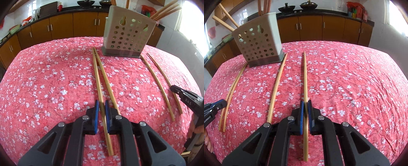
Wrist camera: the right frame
Find the distance between the perforated beige plastic holder at [258, 44] and the red blossom-print cloth at [350, 83]. Answer in cm.
Answer: 25 centimeters
Could you figure out which of the perforated beige plastic holder at [258, 44] and pixel [315, 149] is farther away?
Answer: The perforated beige plastic holder at [258, 44]
please estimate depth for the red blossom-print cloth at [350, 83]
Answer in cm.
Answer: 15 centimeters
camera to pixel [314, 89] distance pls
Answer in cm.
Answer: 15 centimeters
Pixel [321, 31] and pixel [299, 150]: which is further from the camera?
Answer: Pixel [321, 31]
I need to know if pixel [304, 119] is closer than 28 centimeters to the camera.
Answer: Yes
